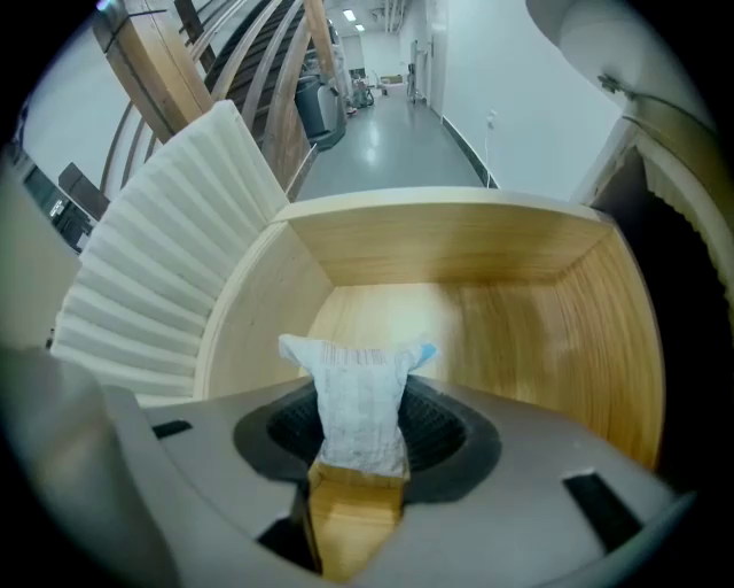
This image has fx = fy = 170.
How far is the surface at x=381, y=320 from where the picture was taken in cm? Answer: 17 centimeters.
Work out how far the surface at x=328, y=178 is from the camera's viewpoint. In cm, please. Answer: 117 centimeters.
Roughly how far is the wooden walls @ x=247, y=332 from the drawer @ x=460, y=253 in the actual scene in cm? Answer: 17 centimeters.
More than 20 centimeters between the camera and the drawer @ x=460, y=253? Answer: Nope.
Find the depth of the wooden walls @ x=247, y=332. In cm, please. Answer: 10 centimeters.
